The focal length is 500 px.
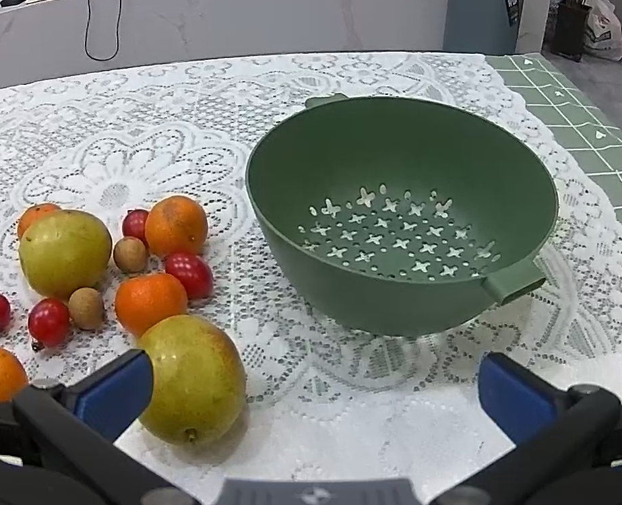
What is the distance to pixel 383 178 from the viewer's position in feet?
1.342

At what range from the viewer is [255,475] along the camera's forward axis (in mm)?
254

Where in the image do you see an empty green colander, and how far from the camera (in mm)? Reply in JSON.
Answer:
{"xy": [403, 213], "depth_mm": 404}

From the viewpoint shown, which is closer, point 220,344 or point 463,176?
point 220,344

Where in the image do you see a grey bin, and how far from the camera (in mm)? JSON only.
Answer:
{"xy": [486, 2], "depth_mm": 1340}

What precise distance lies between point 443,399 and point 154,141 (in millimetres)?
376

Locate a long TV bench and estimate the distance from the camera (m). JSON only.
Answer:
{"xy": [189, 5], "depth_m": 1.494}

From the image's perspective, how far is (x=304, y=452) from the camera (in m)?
0.262

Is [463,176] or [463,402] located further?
[463,176]

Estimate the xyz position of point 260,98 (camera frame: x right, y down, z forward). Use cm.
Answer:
(-5.7, -17.4, 55.3)

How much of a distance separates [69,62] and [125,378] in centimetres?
179.8

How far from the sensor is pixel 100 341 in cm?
31.5

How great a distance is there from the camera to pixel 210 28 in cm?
156.0

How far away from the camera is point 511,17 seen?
1366 mm

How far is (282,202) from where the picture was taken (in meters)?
0.367

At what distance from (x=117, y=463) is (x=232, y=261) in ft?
1.006

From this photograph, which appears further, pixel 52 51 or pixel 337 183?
pixel 52 51

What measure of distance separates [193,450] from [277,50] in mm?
1592

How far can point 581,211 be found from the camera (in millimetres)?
405

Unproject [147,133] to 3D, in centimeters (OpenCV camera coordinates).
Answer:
(-17.3, -12.5, 50.6)
